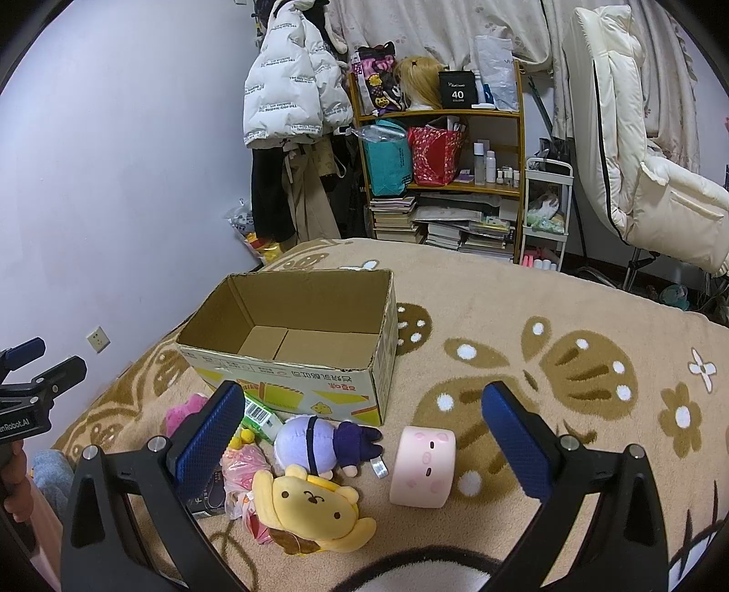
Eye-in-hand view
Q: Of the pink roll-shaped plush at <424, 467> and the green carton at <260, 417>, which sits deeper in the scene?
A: The more distant is the green carton.
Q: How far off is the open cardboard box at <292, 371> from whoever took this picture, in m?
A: Looks like 0.246 m.
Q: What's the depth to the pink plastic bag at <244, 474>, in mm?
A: I'd say 236 mm.
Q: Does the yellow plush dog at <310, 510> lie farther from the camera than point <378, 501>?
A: No
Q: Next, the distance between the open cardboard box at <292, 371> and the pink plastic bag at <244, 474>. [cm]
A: Around 13.2 cm, point to point.
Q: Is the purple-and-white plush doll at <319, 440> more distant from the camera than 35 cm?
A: No
